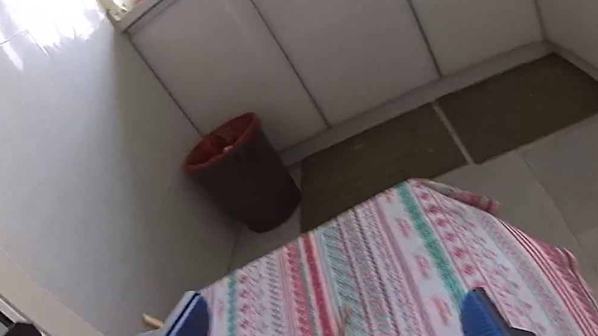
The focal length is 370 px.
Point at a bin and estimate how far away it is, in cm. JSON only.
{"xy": [234, 163], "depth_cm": 95.0}
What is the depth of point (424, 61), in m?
1.067
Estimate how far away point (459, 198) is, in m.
0.527
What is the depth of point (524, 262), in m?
0.368
